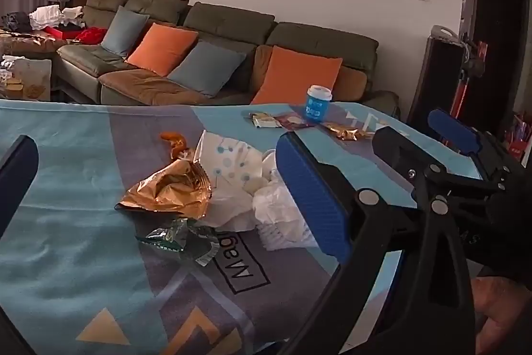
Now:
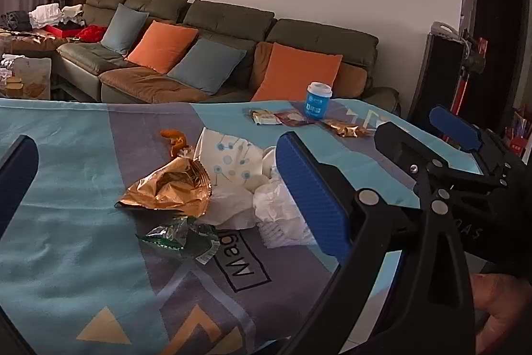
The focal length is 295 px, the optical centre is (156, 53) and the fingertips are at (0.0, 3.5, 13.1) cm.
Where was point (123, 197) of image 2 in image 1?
[123, 198]
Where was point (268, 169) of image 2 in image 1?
[268, 172]
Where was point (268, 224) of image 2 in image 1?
[267, 226]
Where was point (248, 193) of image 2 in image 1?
[247, 195]
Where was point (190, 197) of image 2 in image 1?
[190, 199]
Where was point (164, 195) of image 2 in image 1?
[164, 197]
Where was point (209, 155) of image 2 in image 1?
[209, 158]
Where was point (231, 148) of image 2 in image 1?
[231, 150]
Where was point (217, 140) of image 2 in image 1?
[216, 143]
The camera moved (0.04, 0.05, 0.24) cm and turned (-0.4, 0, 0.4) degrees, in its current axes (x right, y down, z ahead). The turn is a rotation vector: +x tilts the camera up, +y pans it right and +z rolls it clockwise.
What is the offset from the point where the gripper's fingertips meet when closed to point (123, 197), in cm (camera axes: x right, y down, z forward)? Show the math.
Same point in image 1: (123, 198)
Lens distortion: too large to triangulate
Estimated depth: about 28.3 cm
Right of the camera: about -3.4 cm
Down from the camera: about 15.1 cm
Offset = (right, down, depth) - fingertips = (-3.4, 15.1, 28.3) - (0.0, 3.5, 13.1) = (-3.4, 11.6, 15.2) cm
Is that point where the fingertips would close? no
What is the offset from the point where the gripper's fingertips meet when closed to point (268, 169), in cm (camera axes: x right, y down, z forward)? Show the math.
Same point in image 1: (268, 172)
Lens distortion: too large to triangulate
Estimated depth: about 28.7 cm
Right of the camera: about 12.3 cm
Down from the camera: about 12.6 cm
Offset = (right, down, depth) - fingertips = (12.3, 12.6, 28.7) - (0.0, 3.5, 13.1) = (12.3, 9.1, 15.6) cm
Is that point where the fingertips would close? no
